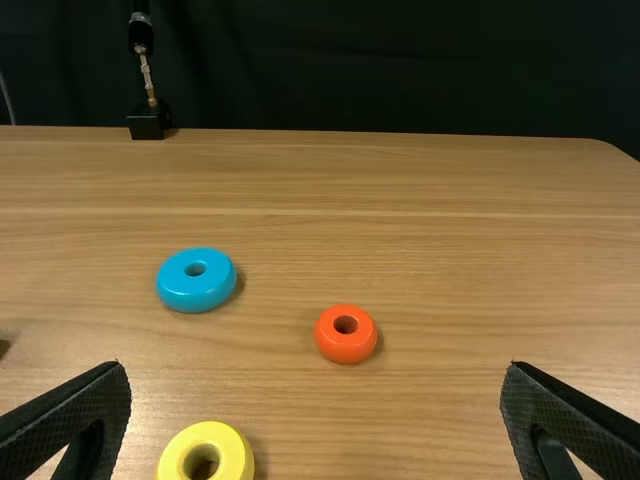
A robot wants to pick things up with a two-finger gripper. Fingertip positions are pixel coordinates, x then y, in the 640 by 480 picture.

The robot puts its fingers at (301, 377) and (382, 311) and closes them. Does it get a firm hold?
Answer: Yes

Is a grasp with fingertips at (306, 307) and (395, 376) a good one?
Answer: Yes

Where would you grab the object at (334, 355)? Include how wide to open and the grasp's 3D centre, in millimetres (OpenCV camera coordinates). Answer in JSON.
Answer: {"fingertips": [[299, 335], [389, 347]], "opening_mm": 64, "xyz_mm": [22, 71, 275]}

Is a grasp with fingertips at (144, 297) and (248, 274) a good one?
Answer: Yes

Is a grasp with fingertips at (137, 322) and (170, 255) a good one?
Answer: No

